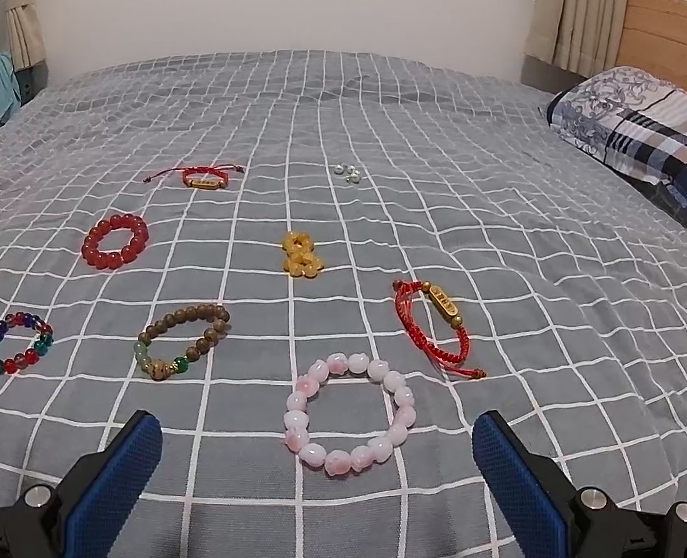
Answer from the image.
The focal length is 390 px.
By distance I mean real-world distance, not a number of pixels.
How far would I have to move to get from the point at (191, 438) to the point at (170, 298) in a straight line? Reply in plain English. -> I'd say 12.2 cm.
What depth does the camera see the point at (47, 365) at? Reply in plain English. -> I'd say 19.7 cm.
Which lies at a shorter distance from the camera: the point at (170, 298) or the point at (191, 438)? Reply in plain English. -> The closer one is the point at (191, 438).
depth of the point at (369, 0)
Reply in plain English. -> 100.2 cm.
